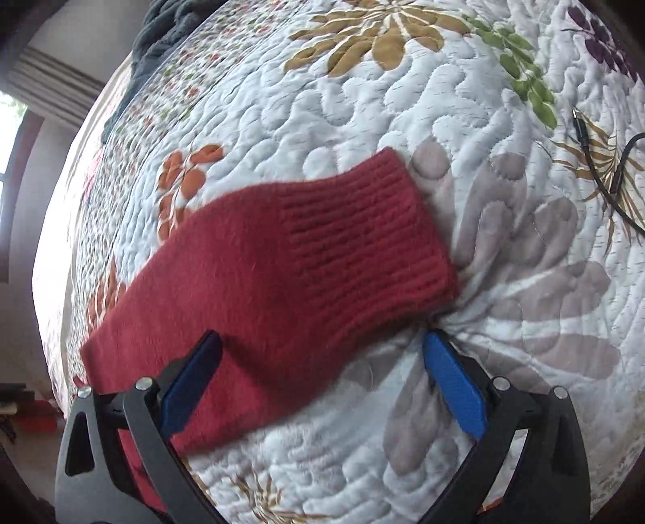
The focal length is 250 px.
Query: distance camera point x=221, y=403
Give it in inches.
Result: 4.0in
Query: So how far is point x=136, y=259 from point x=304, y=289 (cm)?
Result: 14.8cm
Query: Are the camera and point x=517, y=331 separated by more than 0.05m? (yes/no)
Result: yes
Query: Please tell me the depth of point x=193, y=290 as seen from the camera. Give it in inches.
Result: 4.3in
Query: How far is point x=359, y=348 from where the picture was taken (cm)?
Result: 9.4cm
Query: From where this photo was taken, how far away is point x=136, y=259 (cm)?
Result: 15.2cm
